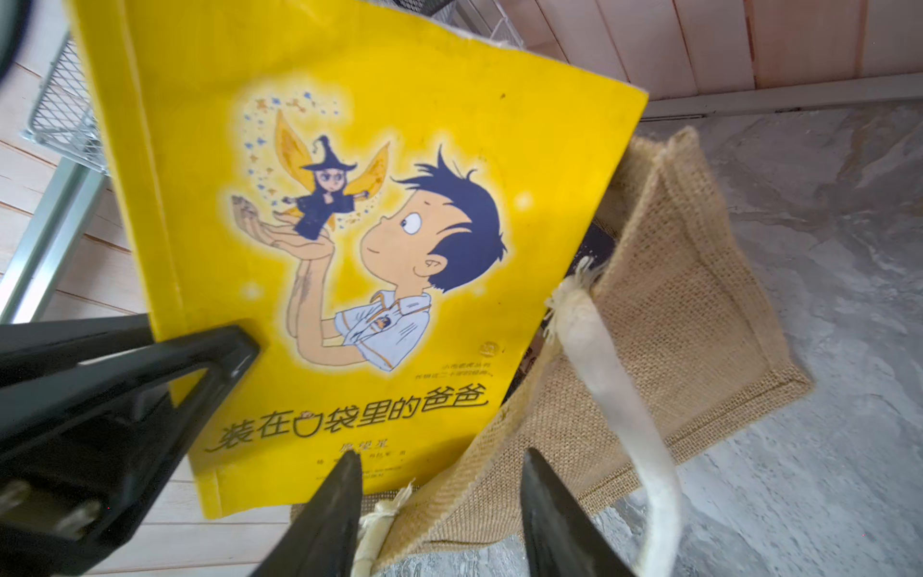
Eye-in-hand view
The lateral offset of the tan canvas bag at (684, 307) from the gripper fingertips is 10 centimeters to the right.
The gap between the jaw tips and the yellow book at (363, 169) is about 9 centimeters.
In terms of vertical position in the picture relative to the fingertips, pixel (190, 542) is further down.
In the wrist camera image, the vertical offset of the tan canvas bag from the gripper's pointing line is 2 centimeters up.
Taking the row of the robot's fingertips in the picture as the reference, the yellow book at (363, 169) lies above it.
